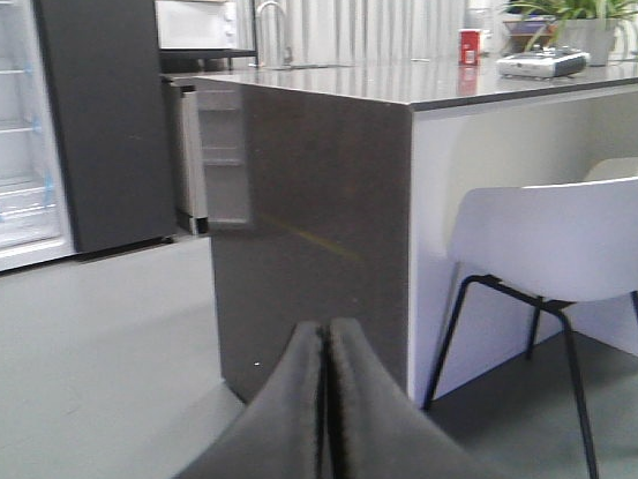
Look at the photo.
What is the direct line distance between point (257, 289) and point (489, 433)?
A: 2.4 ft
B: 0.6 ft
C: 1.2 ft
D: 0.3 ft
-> A
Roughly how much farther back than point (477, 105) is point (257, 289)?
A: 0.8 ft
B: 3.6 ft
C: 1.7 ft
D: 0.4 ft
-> C
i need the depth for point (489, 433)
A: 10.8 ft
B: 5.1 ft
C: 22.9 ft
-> B
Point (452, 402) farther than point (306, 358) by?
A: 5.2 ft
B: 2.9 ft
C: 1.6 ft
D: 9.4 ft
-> A
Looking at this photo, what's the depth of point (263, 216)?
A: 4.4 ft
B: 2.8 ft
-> A
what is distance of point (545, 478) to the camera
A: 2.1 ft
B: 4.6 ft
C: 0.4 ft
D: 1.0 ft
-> B
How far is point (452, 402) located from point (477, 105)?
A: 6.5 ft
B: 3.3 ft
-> B
